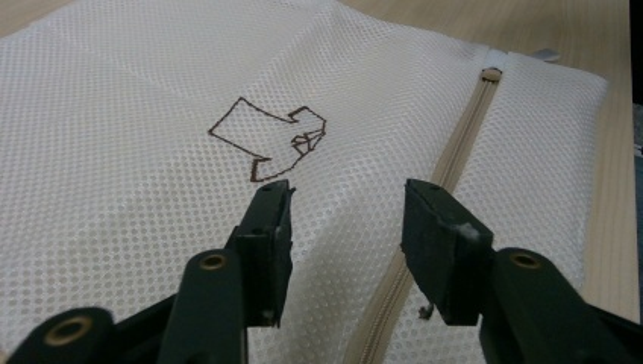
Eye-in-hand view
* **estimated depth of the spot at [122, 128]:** 0.195 m
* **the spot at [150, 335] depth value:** 0.062 m
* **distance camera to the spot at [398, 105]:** 0.213 m
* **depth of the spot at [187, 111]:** 0.205 m
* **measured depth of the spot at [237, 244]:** 0.073 m
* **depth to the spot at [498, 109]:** 0.199 m
